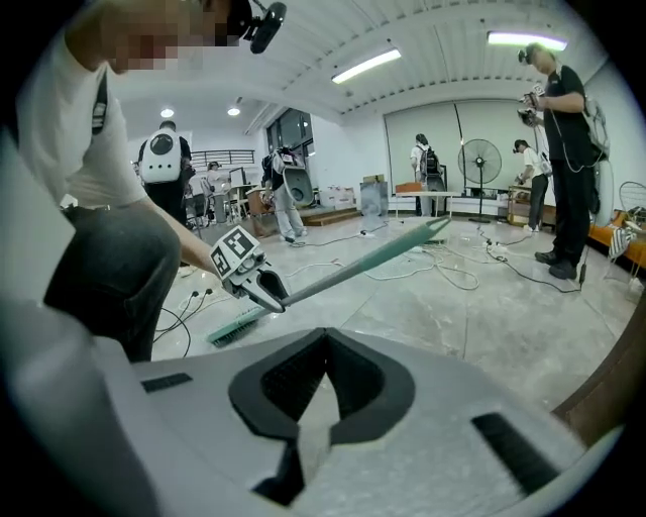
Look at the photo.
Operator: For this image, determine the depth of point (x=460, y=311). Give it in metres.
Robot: about 0.473 m
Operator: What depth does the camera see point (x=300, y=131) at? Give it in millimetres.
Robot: about 5370 mm
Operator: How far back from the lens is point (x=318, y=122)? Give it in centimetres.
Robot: about 426.3 cm
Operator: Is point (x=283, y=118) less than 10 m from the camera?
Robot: yep
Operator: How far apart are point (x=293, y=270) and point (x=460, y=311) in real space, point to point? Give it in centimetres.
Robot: about 97.8 cm
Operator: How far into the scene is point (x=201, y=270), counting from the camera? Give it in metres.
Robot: about 1.277 m
